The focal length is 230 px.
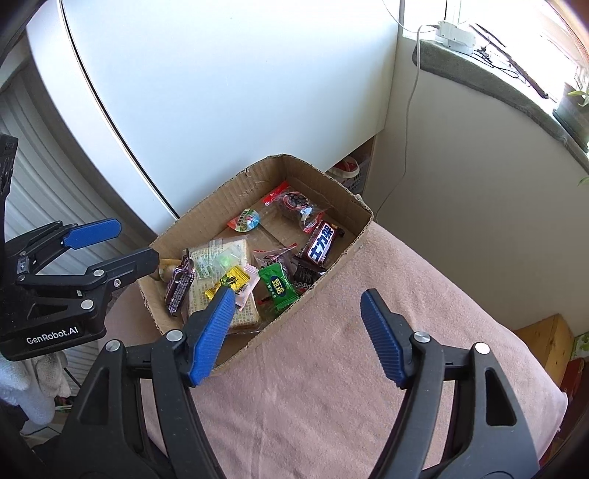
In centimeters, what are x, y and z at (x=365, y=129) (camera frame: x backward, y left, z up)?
(-54.8, -19.2, 28.6)

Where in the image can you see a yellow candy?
(231,282)

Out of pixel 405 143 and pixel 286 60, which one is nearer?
pixel 286 60

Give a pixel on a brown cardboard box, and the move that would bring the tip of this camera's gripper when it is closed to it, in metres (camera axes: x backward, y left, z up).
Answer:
(350, 206), offset (-0.141, -0.067, 0.073)

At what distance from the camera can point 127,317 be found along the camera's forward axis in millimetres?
271

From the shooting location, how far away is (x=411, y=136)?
1.733ft

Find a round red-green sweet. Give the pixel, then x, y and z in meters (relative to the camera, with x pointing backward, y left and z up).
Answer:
(244, 220), at (-0.305, 0.068, 0.021)

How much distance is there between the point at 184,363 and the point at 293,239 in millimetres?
244

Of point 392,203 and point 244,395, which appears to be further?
point 392,203

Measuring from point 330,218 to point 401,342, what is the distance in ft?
0.838

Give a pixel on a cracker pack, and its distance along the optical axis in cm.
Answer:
(224,258), 25.1 cm

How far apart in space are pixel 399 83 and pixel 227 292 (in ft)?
2.064

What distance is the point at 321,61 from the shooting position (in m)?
0.303

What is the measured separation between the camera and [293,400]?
205mm

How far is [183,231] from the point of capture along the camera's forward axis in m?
0.276

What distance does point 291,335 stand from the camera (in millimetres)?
246

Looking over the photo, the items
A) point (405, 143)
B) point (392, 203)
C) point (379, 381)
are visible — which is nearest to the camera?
point (379, 381)

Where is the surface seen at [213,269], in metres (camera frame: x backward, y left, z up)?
(-0.243, 0.090, -0.037)

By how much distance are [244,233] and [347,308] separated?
0.561ft

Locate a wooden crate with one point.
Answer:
[548, 342]

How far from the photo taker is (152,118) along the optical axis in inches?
7.72

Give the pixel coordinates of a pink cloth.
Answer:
[331, 386]

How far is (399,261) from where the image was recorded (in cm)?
27.4
